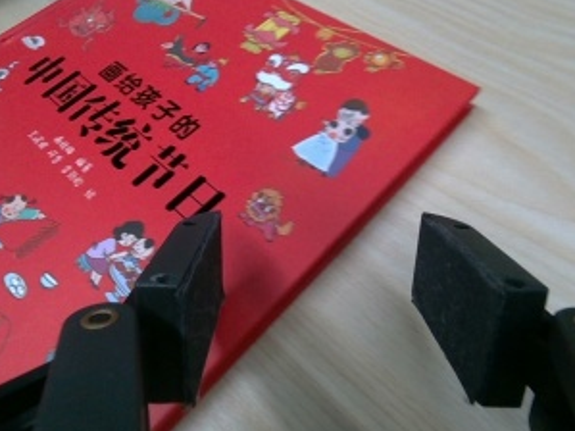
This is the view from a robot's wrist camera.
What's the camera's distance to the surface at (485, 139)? 5.5 inches.
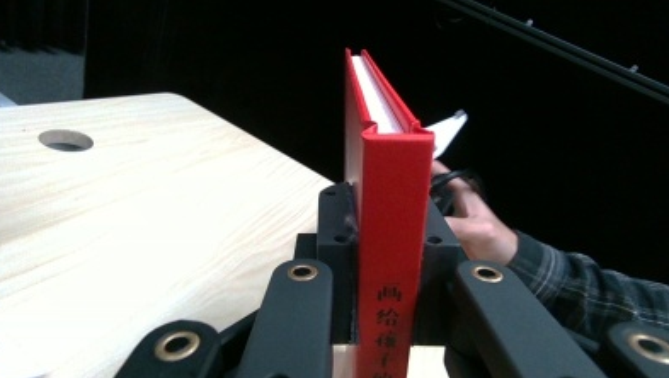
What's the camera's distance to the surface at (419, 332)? 3.2 inches.
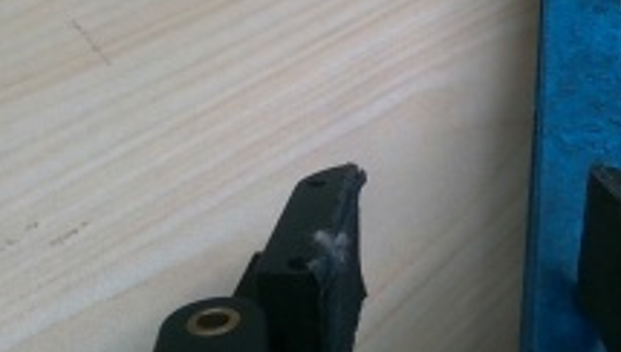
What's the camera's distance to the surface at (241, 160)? 6.3 inches.
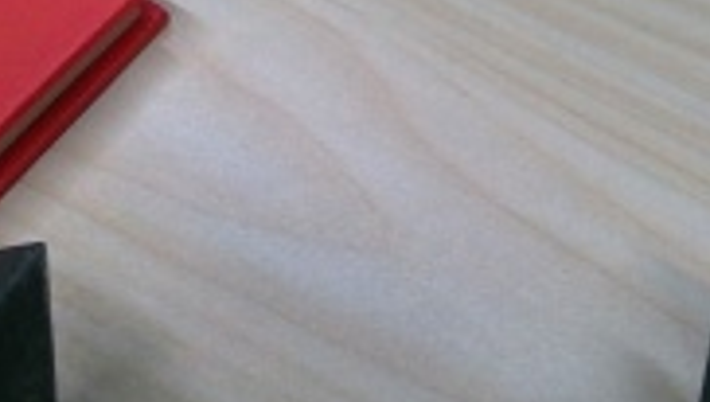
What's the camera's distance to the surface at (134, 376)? 4.0 inches.
